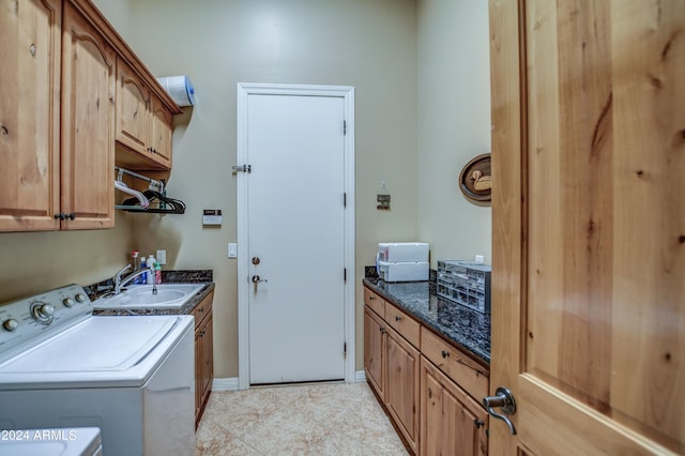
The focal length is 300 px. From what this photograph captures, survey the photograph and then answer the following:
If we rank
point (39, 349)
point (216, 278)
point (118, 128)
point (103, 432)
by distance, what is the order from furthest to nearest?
point (216, 278)
point (118, 128)
point (39, 349)
point (103, 432)

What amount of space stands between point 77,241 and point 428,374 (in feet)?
6.98

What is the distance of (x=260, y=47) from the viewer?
2508mm

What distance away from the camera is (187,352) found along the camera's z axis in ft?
4.77

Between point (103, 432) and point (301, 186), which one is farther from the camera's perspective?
point (301, 186)

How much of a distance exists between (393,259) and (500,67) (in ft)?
5.41

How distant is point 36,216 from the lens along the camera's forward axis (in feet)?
3.63

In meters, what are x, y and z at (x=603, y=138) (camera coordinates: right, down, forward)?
(0.47, -0.16, 0.54)

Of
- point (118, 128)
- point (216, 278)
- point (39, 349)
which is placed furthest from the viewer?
point (216, 278)

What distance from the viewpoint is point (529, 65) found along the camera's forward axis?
0.70 metres

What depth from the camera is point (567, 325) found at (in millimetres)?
605

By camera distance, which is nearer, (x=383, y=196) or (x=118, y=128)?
(x=118, y=128)

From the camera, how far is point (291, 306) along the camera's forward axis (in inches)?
98.8

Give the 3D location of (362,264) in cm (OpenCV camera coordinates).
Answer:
(17, 32, 260)

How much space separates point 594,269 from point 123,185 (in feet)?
7.23

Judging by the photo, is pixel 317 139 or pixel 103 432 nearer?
pixel 103 432

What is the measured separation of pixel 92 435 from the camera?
2.61 feet

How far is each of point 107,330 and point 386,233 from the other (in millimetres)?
1999

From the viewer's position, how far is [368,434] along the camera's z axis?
1939mm

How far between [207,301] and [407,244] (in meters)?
1.58

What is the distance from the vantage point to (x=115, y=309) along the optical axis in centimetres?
164

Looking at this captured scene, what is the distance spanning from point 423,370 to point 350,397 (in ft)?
3.50

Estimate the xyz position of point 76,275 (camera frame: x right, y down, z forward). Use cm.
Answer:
(-157, 28, 177)
